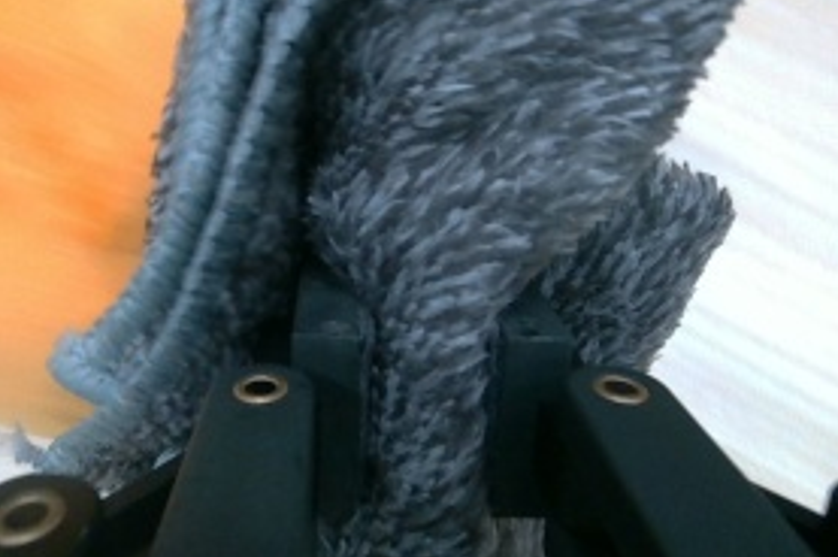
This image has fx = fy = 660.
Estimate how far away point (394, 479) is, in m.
0.08
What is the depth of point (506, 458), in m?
0.08
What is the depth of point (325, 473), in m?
0.08
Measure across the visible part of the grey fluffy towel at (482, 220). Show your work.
Physical size ≈ 7.0 cm
Opposite edges: (169, 119), (690, 287)
Apparent size = √((690 - 169)² + (287 - 119)²) = 547 px
